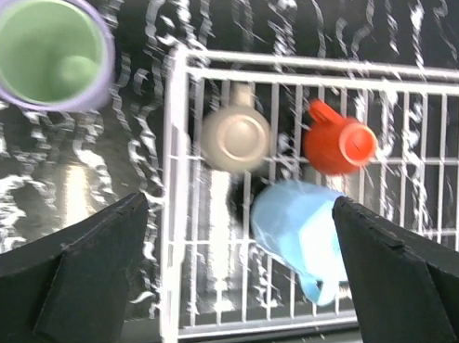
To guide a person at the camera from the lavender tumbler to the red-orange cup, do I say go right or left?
right
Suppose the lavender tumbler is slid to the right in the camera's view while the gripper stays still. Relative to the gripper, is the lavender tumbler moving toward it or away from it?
toward it
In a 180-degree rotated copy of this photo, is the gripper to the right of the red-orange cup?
yes
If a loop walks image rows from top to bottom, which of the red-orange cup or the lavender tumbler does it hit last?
the red-orange cup
